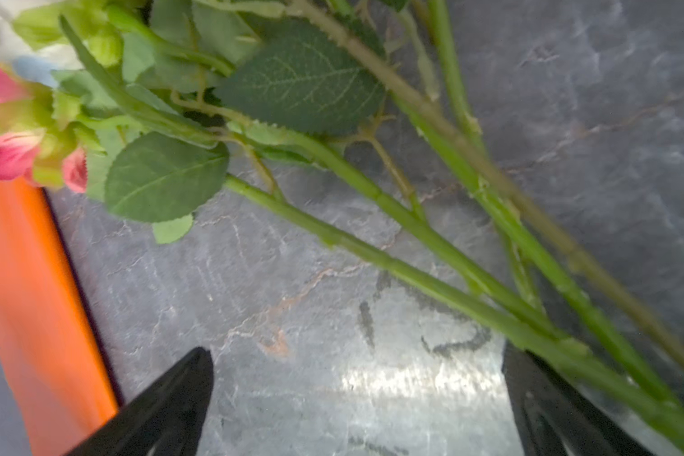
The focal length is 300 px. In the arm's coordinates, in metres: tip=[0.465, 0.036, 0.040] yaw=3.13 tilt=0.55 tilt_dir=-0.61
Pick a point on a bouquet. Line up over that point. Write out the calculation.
Bouquet: at (150, 58)
Spot straight below the gripper: (384, 320)
Error right in the image ≈ -0.077 m
Error up in the image ≈ 0.091 m
Image right, in the arm's axes = (cos(yaw), sin(yaw)) = (cos(3.13), sin(3.13)) = (-1.000, 0.012)
Image up, in the arm's axes = (-sin(yaw), cos(yaw)) = (-0.012, -1.000)
Move = error right × image right + error up × image up = -0.077 × (-1.000, 0.012) + 0.091 × (-0.012, -1.000) = (0.076, -0.092) m
Target = tip + move = (0.465, 0.036) + (0.076, -0.092) = (0.541, -0.056) m
Distance to move = √(0.076² + (-0.092)²) = 0.119 m
Lined up already (within 0.02 m)? 0.119 ≥ 0.02, so no
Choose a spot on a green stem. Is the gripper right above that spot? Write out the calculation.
Green stem: at (568, 357)
Spot straight below the gripper: (384, 320)
Error right in the image ≈ 0.055 m
Error up in the image ≈ 0.015 m (as if seen from straight overhead; perspective puts the point's pixel below the landing spot)
Image right, in the arm's axes = (cos(yaw), sin(yaw)) = (cos(3.13), sin(3.13)) = (-1.000, 0.012)
Image up, in the arm's axes = (-sin(yaw), cos(yaw)) = (-0.012, -1.000)
Move = error right × image right + error up × image up = 0.055 × (-1.000, 0.012) + 0.015 × (-0.012, -1.000) = (-0.055, -0.014) m
Target = tip + move = (0.465, 0.036) + (-0.055, -0.014) = (0.410, 0.022) m
Distance to move = √((-0.055)² + (-0.014)²) = 0.057 m
Lined up (within 0.02 m)? 0.057 ≥ 0.02, so no
